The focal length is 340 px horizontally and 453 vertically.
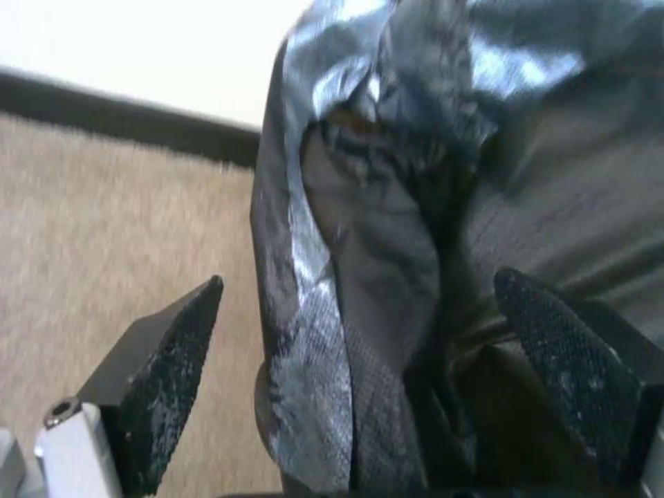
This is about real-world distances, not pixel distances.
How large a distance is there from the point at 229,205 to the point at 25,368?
25.3 cm

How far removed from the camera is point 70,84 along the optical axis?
1.358ft

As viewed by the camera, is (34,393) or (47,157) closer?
(34,393)

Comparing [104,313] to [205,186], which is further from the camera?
[205,186]

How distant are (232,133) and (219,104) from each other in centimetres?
3.6

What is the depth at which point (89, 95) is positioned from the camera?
424 millimetres

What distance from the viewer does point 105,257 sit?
392 mm

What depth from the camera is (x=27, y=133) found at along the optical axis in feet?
1.43

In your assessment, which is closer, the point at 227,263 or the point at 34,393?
the point at 34,393

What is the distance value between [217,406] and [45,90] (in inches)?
14.53

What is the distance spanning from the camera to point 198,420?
33.9 centimetres

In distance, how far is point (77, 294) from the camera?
14.41 inches

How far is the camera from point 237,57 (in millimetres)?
407

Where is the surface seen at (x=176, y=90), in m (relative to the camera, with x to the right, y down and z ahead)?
(-0.200, -0.155, 0.429)

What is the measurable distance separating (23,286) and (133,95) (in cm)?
20.6

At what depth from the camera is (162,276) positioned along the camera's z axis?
0.40 meters

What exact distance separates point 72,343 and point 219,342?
14.5cm

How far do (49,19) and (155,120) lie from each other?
0.13 m

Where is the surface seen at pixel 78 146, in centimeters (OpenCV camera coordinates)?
(-34.2, -10.7, 44.9)

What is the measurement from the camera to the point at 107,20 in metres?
0.37

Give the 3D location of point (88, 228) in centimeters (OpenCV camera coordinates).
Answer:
(-29.4, -2.1, 40.2)
